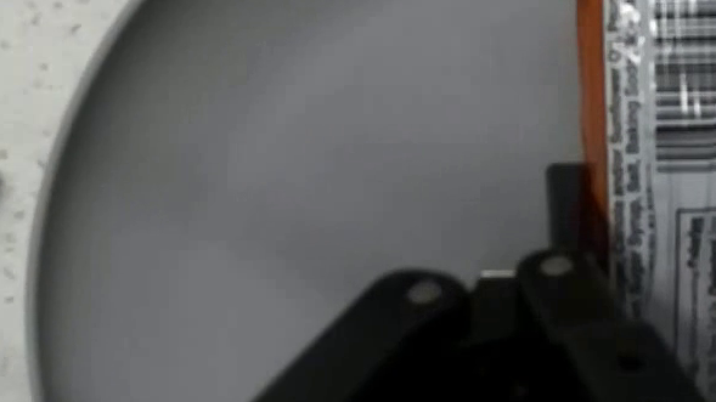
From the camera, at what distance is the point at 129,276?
224 mm

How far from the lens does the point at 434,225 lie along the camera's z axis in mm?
205

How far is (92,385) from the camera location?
0.758ft

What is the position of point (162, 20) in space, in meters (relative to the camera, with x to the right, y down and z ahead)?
(-0.041, -0.039, 0.197)

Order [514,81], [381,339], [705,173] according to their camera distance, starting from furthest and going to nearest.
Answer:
[514,81] > [705,173] > [381,339]

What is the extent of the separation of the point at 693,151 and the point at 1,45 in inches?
6.46

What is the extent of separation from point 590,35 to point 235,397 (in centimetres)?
13.3

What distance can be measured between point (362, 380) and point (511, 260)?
103 millimetres

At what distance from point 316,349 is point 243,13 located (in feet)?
0.346

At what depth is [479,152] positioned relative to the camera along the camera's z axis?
0.197 metres

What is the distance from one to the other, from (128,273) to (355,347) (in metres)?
0.124

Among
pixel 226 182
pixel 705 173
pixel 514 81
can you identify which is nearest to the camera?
pixel 705 173

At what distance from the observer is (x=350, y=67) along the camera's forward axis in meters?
0.200

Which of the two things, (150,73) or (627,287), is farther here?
(150,73)

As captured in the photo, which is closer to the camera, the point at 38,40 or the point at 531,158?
the point at 531,158

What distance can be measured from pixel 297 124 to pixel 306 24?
0.023m

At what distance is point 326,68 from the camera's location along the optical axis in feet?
0.660

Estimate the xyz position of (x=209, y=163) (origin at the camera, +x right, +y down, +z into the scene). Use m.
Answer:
(-0.033, -0.009, 0.214)

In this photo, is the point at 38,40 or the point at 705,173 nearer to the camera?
the point at 705,173

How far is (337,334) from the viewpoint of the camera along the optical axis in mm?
115

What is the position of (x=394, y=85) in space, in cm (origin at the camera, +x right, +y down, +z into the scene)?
(0.8, -2.6, 19.8)

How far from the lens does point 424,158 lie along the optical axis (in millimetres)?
201

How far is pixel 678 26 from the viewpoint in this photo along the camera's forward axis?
0.135 metres
